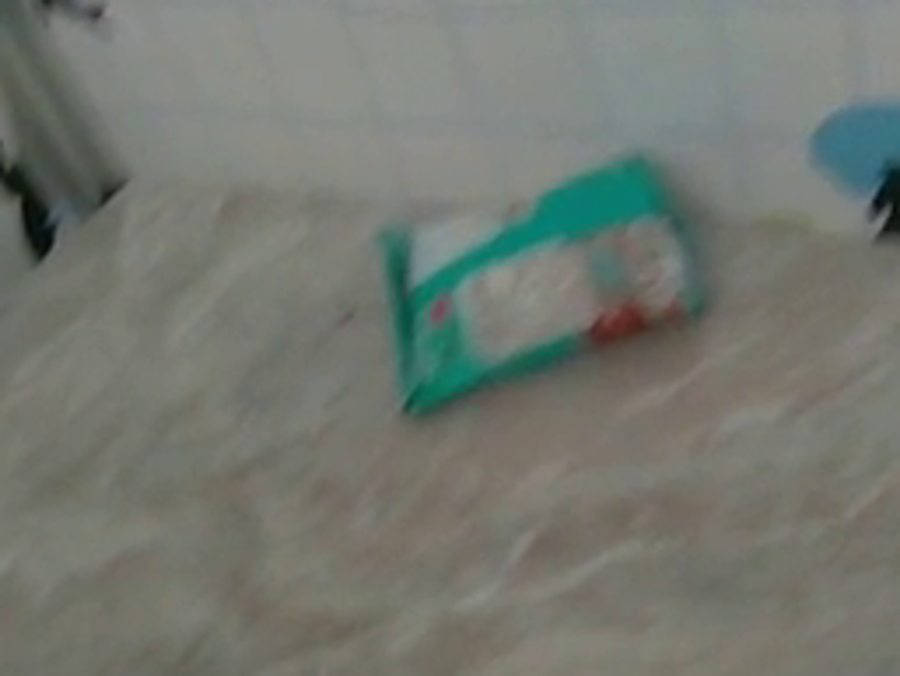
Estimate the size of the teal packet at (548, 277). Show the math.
Real size ~ 14.2 cm
Endpoints: (394, 323), (683, 238)
Apparent size = sqrt((683 - 394)**2 + (323 - 238)**2) = 301 px
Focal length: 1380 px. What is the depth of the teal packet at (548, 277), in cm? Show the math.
Distance from the camera = focal length * real size / apparent size = 1380 * 14.2 / 301 = 65.1 cm
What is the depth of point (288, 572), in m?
0.577
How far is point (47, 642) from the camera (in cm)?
58.5
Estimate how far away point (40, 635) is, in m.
0.591
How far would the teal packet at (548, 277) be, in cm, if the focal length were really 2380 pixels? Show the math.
Distance from the camera = focal length * real size / apparent size = 2380 * 14.2 / 301 = 112.3 cm
